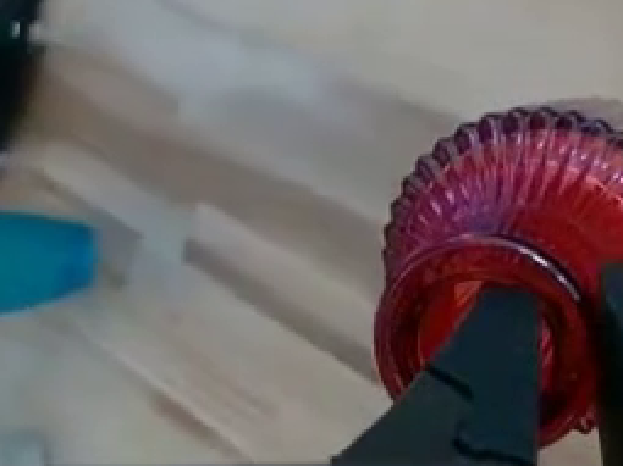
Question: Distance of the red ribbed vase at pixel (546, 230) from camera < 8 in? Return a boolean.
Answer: True

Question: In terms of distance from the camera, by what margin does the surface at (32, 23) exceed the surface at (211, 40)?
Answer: About 4.1 in

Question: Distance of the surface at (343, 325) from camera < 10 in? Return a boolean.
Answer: False

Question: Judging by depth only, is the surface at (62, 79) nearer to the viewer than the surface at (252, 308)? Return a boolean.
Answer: False

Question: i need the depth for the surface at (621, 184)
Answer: About 4.5 in

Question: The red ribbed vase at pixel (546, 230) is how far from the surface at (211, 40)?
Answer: About 19.2 in

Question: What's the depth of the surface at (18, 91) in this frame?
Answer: About 26.9 in

